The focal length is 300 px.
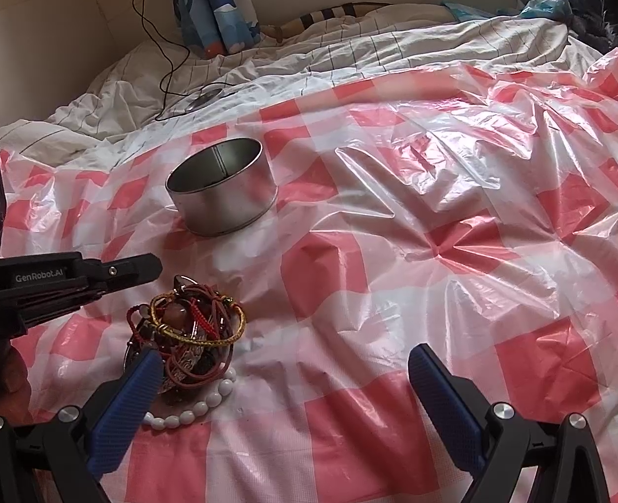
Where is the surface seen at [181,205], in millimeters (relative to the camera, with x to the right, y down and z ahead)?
(-112, -42, 249)

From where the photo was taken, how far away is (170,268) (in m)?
0.247

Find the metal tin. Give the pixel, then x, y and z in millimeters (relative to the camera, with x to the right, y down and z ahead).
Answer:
(221,194), at (-71, -47, 239)

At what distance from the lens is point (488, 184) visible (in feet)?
0.697

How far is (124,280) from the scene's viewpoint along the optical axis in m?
0.163

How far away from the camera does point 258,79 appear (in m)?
0.613

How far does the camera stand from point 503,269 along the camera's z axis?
16.4cm

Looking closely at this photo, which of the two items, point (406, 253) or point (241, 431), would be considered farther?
point (406, 253)

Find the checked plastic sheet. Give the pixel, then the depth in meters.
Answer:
(382,280), 0.177 meters

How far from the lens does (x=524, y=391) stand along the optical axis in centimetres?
10.7

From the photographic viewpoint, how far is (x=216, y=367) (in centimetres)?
15.9

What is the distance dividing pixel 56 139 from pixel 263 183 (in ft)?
1.686

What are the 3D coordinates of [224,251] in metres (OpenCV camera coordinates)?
(-0.068, 0.000, 0.238)

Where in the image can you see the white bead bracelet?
(185,413)

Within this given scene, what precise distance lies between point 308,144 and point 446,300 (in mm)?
219

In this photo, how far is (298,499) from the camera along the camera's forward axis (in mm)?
98

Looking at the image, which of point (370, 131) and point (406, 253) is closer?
point (406, 253)

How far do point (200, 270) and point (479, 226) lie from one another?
22.1 centimetres

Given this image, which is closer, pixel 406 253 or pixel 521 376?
pixel 521 376

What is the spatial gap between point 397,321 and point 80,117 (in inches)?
31.08
